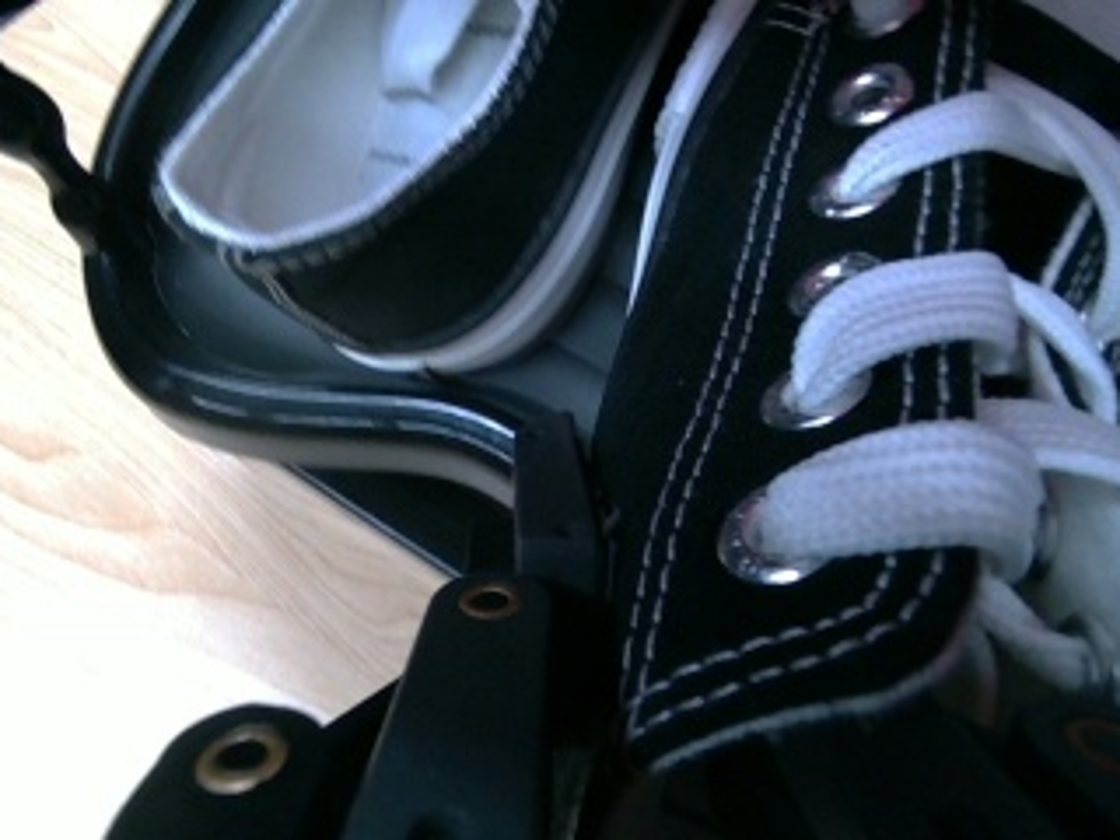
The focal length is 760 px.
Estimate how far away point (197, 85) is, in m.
0.198
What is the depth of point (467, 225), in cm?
12.3
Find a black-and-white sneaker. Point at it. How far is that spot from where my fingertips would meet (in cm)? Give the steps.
Where the fingertips would meet: at (590, 463), depth ≈ 11.2 cm
Black-and-white sneaker: at (442, 92), depth ≈ 15.9 cm
Ahead = object depth − fingertip depth = 15.9 − 11.2 = 4.7 cm
Right of the fingertips ≈ -2.7 cm
Down from the fingertips ≈ -7.5 cm
Distance = √(ahead² + right² + down²) = √(4.7² + (-2.7)² + (-7.5)²) = 9.3 cm
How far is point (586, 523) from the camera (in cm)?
8.4
